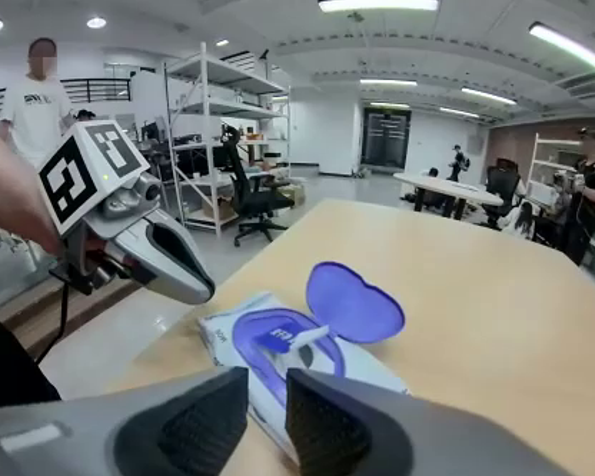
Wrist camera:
The real-world distance between the pack at (248, 342) and the point at (335, 226) is approximately 449 millimetres.
The distance separating the point at (299, 276) and the point at (402, 140) is roughly 7811 millimetres.
The distance from the camera to the pack at (248, 342) comes out to 160 millimetres.
